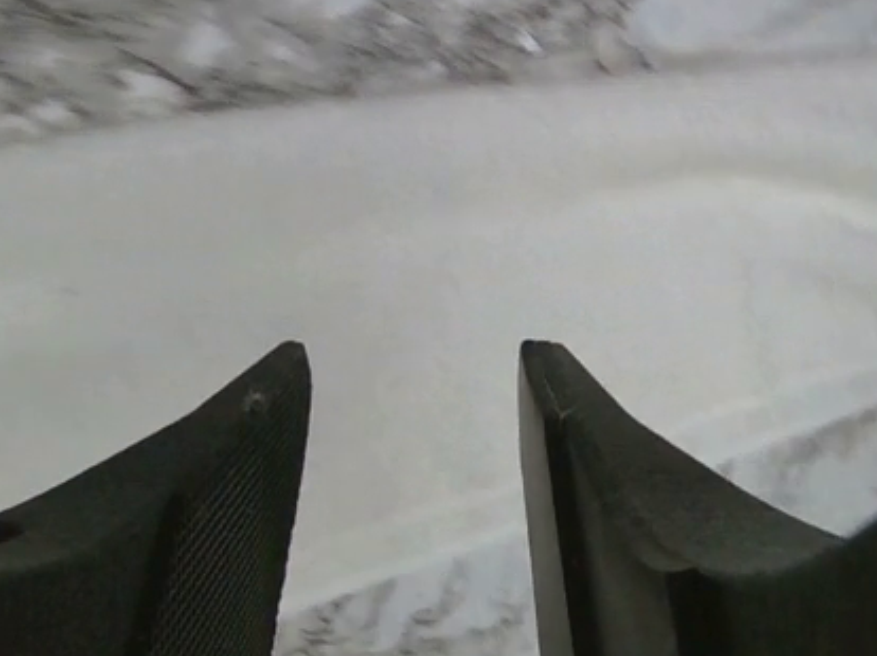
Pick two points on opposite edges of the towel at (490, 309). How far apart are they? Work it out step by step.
Real size ≈ 15.8 cm
Edge pixels: (469, 89), (512, 531)
Size in pixels = √((512 - 469)² + (531 - 89)²) = 444 px
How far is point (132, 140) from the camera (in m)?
0.269
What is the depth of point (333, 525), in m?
0.301
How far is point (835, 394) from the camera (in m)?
0.398
